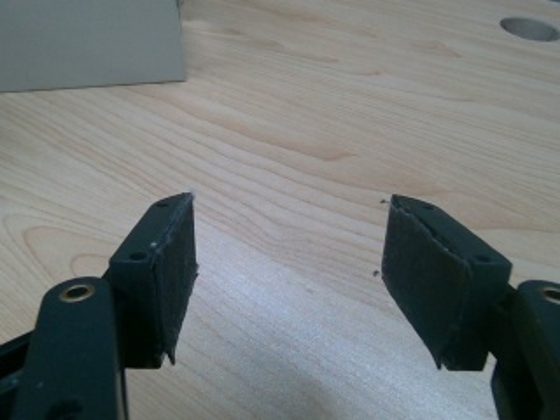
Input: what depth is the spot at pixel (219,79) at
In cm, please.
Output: approx. 25.8 cm
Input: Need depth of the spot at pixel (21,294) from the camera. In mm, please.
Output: approx. 144 mm
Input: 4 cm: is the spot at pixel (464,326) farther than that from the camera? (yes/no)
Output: yes
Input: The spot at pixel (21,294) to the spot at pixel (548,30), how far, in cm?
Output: approx. 43.5 cm
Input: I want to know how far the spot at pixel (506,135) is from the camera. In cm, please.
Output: approx. 23.6 cm
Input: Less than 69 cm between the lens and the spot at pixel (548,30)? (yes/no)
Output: yes
